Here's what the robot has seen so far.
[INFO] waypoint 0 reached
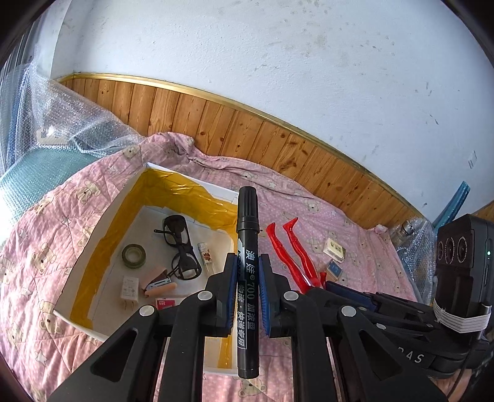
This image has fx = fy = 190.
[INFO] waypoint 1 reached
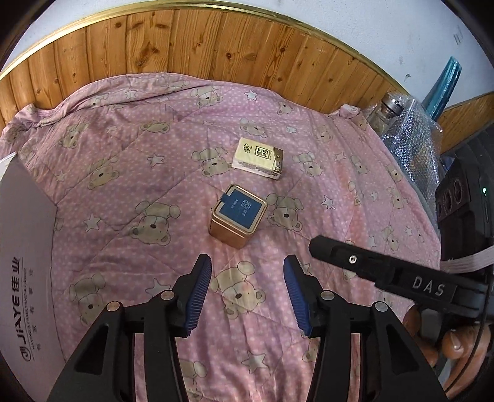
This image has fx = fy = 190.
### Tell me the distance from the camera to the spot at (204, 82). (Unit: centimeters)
Estimated at 32.0 centimetres.

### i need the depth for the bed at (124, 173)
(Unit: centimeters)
It's roughly 23.0 centimetres from the lens.

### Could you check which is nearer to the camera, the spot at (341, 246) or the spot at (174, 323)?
The closer one is the spot at (174, 323).

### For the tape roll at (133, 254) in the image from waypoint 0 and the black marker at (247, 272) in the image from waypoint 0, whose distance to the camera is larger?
The tape roll lies farther out.

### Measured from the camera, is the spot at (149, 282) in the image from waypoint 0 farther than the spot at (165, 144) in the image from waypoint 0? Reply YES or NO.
NO

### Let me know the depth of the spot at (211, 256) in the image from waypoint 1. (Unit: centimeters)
Roughly 20.9 centimetres.

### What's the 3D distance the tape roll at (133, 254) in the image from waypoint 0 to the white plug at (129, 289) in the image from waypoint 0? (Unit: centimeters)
Approximately 7.5 centimetres.

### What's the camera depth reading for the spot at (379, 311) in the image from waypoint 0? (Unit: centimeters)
12.8 centimetres.

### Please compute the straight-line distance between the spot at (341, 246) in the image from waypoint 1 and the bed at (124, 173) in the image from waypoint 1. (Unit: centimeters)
I get 28.0 centimetres.

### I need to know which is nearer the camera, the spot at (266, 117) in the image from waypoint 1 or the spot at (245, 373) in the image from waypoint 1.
The spot at (245, 373) in the image from waypoint 1 is the nearer one.

